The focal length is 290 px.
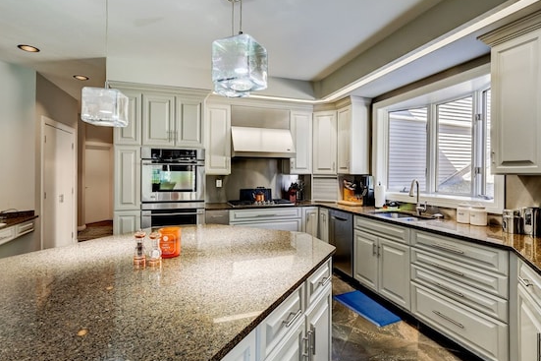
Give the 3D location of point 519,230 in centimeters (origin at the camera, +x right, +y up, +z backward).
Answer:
(185, -37, -210)

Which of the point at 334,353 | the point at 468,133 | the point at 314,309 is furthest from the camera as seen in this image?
the point at 468,133

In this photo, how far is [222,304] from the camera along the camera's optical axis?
1025 mm

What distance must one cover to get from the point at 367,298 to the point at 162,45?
343 centimetres

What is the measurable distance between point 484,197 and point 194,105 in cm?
339

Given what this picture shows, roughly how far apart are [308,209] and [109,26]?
10.0ft

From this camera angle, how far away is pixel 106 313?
3.18 feet

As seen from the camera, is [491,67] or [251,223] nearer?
[491,67]

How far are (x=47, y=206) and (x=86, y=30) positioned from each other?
2.81 m

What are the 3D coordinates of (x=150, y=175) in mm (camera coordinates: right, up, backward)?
(-1435, 63, -3585)

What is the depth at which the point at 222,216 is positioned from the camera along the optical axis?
3.78m

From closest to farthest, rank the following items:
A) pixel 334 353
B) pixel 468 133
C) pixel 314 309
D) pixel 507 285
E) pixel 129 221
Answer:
pixel 314 309 < pixel 507 285 < pixel 334 353 < pixel 468 133 < pixel 129 221

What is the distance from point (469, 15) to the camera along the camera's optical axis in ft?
6.26

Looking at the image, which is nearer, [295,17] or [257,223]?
[295,17]

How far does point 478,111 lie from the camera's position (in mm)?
2824

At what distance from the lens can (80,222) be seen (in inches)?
259

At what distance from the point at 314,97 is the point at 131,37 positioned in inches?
95.6

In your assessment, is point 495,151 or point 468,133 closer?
point 495,151

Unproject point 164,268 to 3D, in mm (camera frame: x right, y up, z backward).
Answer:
(-495, -409, -1407)

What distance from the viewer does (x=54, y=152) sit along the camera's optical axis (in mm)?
4537

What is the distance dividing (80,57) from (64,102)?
1820 mm

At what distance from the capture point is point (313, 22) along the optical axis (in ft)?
8.23

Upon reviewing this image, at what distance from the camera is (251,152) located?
401 centimetres
